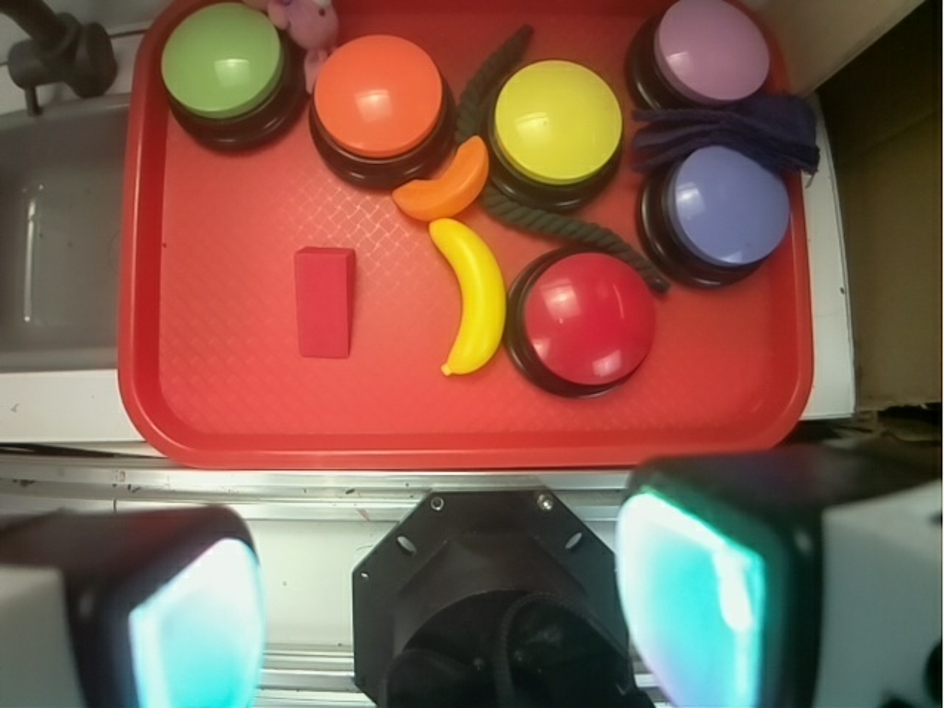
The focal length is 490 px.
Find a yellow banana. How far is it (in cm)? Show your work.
Position in the image: (475, 295)
Edge pixels: (464, 224), (477, 369)
Apparent span = √((477 − 464)² + (369 − 224)²) = 146 px
Real span ≈ 8.2 cm
Distance from the camera = focal length × real span / apparent span = 490 × 8.2 / 146 = 27.5 cm
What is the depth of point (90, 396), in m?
0.284
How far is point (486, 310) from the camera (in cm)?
27.0
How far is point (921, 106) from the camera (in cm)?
24.2
